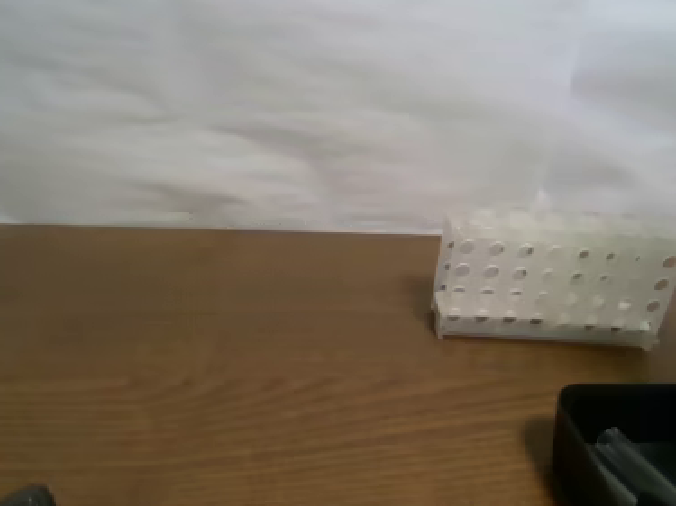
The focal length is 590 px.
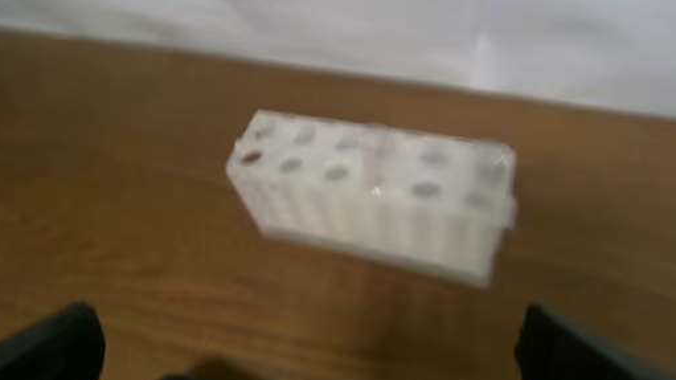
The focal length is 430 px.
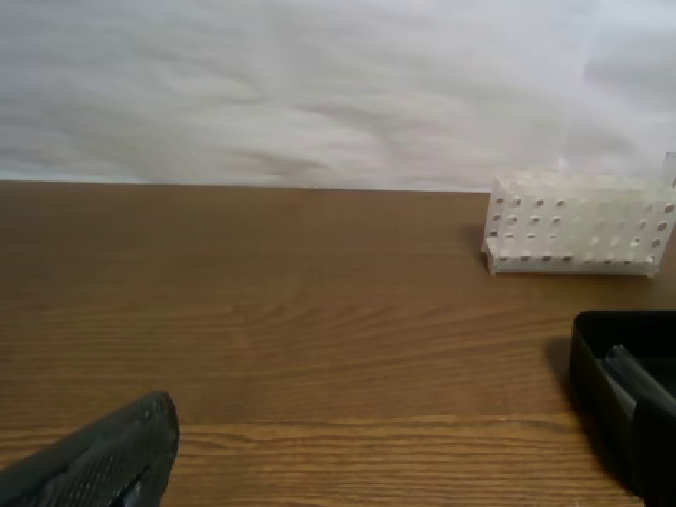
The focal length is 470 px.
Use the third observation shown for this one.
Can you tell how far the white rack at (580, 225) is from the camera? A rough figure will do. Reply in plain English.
Seen from the camera, the white rack at (580, 225) lies at a depth of 0.46 m.
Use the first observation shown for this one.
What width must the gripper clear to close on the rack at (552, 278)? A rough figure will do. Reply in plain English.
A grasp on the rack at (552, 278) requires a jaw opening of about 0.10 m.
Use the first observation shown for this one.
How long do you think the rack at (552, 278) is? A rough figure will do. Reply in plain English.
Measured end to end, the rack at (552, 278) is approximately 0.19 m.
